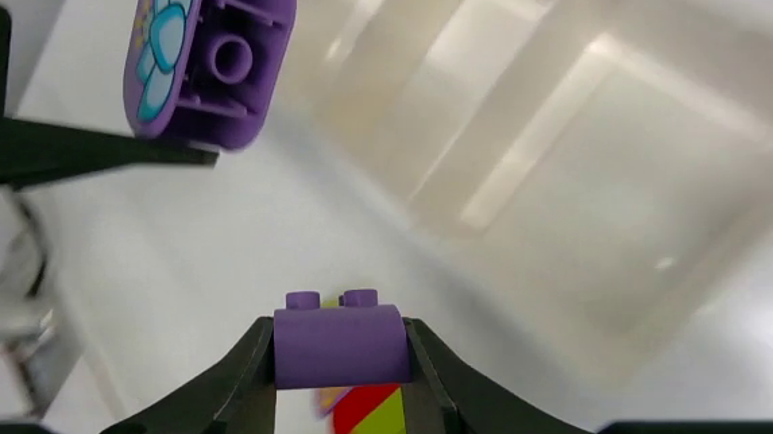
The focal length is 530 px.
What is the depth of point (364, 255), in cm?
37.0
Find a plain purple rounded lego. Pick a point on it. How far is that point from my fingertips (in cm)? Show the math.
Where the fingertips would meet: pixel (341, 330), depth ≈ 14.9 cm
Plain purple rounded lego: pixel (351, 344), depth ≈ 12.8 cm
Forward = object depth - fingertip depth = 12.8 - 14.9 = -2.1 cm
Right of the fingertips ≈ 0.3 cm
Down from the fingertips ≈ 0.0 cm
Total distance = sqrt(forward^2 + right^2 + down^2) = sqrt((-2.1)^2 + 0.3^2 + 0.0^2) = 2.1 cm
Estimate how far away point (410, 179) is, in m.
0.352
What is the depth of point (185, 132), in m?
0.163
